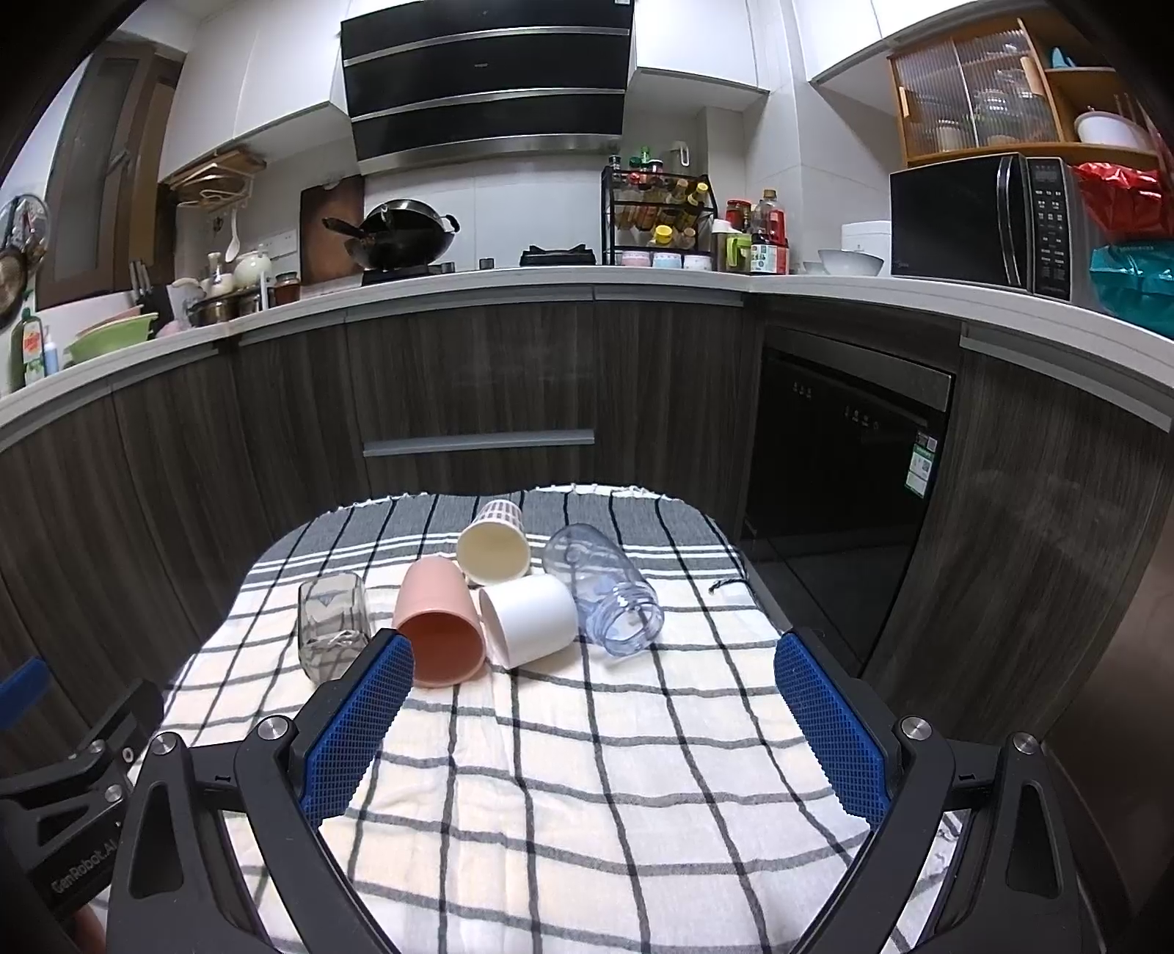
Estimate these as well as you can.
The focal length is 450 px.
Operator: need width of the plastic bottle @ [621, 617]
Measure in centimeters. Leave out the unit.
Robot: 5.7
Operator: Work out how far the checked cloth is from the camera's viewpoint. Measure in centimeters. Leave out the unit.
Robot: 23.2
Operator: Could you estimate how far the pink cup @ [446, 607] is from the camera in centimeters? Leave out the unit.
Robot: 30.4
